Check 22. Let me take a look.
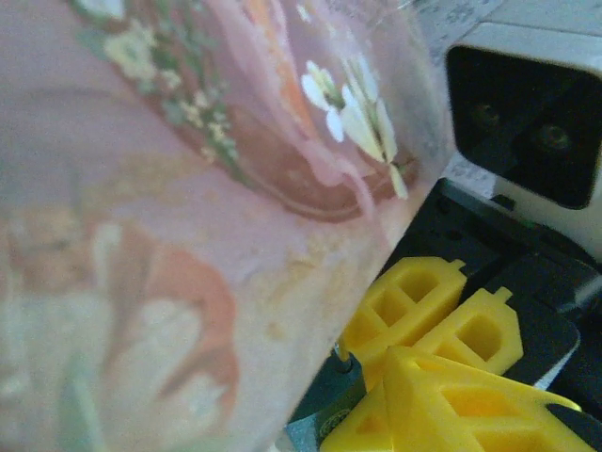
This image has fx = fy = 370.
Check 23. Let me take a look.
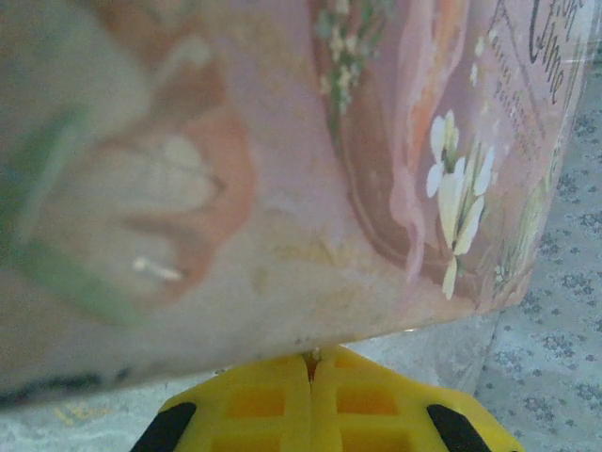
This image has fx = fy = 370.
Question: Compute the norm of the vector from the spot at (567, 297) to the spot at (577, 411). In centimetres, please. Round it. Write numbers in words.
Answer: nineteen centimetres

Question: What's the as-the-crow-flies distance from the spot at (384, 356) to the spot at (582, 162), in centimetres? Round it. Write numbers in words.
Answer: sixty-four centimetres

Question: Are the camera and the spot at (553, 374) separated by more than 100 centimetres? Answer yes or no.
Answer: no

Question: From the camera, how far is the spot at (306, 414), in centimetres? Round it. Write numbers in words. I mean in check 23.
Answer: six centimetres

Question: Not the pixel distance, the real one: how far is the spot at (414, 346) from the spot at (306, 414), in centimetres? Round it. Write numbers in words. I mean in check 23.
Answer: thirty-one centimetres

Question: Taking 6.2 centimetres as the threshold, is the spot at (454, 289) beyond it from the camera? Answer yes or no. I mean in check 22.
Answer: yes

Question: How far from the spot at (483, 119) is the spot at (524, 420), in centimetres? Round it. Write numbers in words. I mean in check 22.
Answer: seven centimetres

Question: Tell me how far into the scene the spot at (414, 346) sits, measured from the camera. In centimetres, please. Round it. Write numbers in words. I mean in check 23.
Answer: thirty-four centimetres

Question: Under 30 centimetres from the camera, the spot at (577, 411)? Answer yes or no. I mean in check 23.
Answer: no

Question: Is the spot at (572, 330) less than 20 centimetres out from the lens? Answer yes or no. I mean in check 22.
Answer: yes

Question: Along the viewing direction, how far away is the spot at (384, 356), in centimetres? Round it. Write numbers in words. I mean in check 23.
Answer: twenty-nine centimetres

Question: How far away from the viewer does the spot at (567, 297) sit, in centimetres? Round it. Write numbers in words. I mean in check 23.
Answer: sixty-six centimetres

